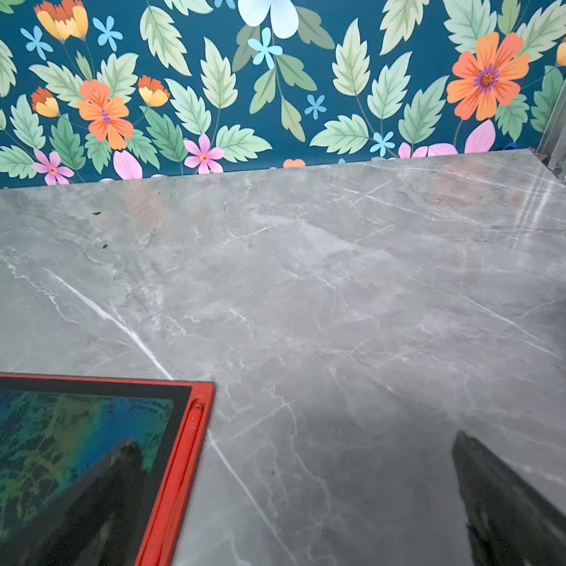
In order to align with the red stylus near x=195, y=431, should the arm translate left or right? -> To center on the red stylus near x=195, y=431, the arm must translate left.
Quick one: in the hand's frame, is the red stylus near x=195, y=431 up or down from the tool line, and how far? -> The up/down move of the end effector in its own frame that lines it up with the red stylus near x=195, y=431 is 8.4 cm down.
